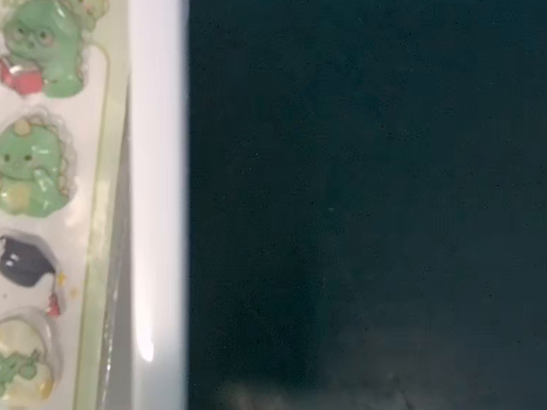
[request] What's the distance from my viewpoint to the spot at <84, 252>?
[reply] around 114 millimetres
[request] What's the distance from my viewpoint to the spot at <30, 213>?
[reply] around 104 millimetres
[request] What's the distance from my viewpoint to the spot at <232, 230>?
[reply] around 147 millimetres
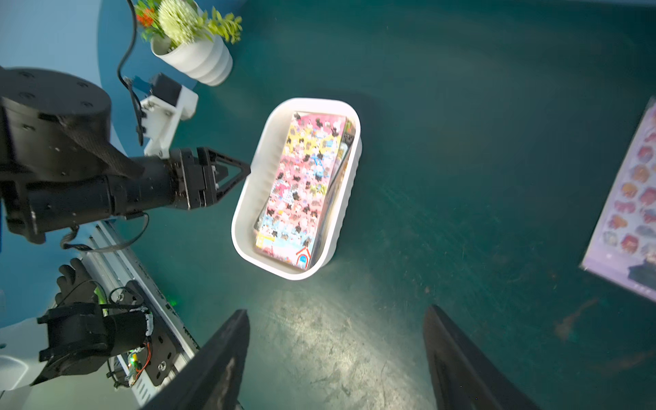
[request] What's the distance from my viewpoint to the spot at <577, 106>?
[reply] around 292 millimetres
[request] What's the distance from my viewpoint to the spot at <548, 395>?
[reply] around 240 millimetres
[request] What's the distance from my viewpoint to the spot at <513, 297>?
[reply] around 269 millimetres
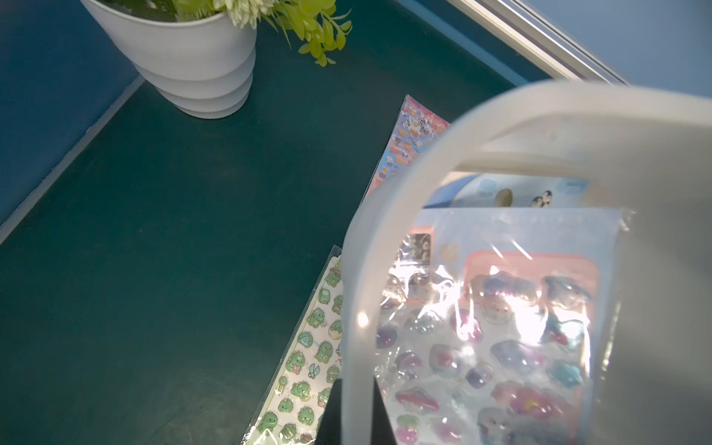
[request] What's the distance from my viewpoint to the spot at <61, 92>?
[reply] around 229 millimetres
[request] What's the distance from my viewpoint to the spot at <587, 49>?
[reply] around 320 millimetres
[request] What's the distance from my viewpoint to the spot at <331, 177>?
[reply] around 291 millimetres
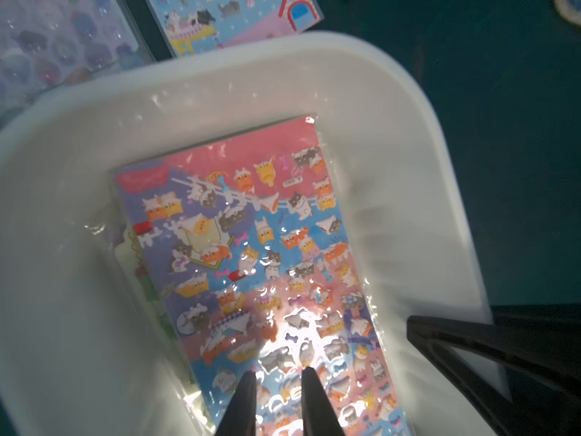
[request] What's the distance from my viewpoint to the spot at <410, 380>?
[reply] around 156 millimetres
[request] What's the distance from my viewpoint to the top sheet near <253, 246>?
[reply] around 114 millimetres
[request] What's the distance from my viewpoint to the spot at <123, 206>?
[reply] around 97 millimetres
